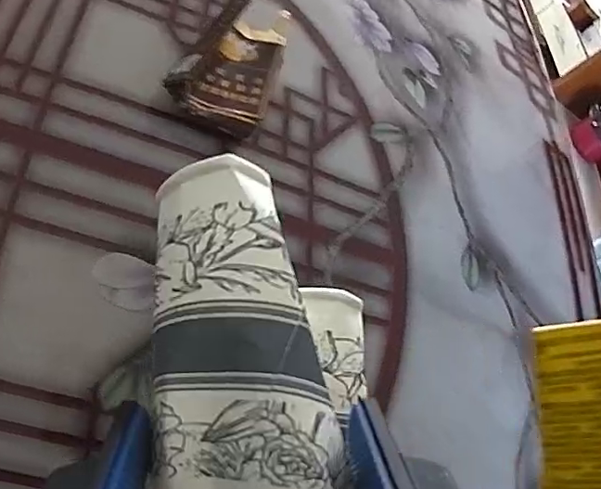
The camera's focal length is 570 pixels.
- Say whether the surface at <568, 328> sits closer to the lens than the surface at <422, 39> does. True or false?
- true
- The surface at <247, 186>: how much farther than the surface at <337, 483>? Measure in meters.
- 0.024 m
- Please report the distance between the lens and the surface at <578, 72>. Measure in meters.
- 2.392 m
